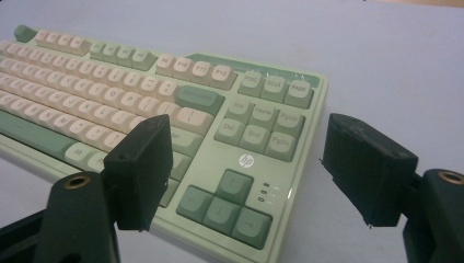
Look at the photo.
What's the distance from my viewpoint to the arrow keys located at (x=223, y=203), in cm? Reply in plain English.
The z-distance from the camera to the arrow keys located at (x=223, y=203) is 14 cm.
